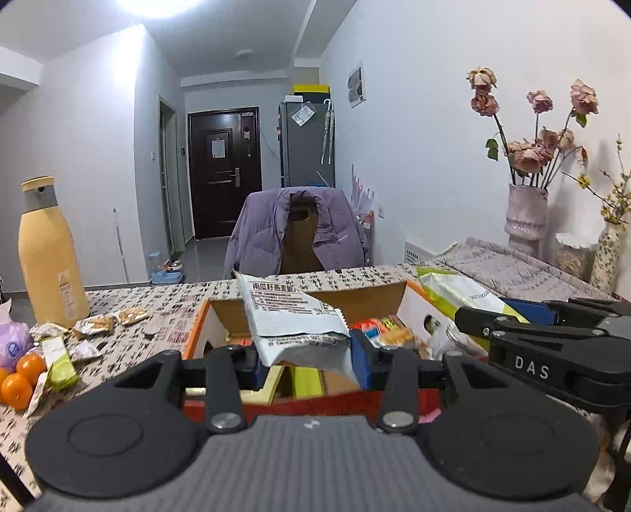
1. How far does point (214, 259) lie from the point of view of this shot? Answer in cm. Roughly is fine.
Approx. 348cm.
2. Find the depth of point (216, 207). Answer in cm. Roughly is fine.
Approx. 455cm.
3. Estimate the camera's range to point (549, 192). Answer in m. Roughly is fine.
Approx. 0.66m.
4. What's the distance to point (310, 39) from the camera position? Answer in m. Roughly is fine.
Approx. 2.59m.
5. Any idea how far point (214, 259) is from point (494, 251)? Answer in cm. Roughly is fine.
Approx. 323cm.
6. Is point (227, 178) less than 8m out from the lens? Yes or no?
Yes.
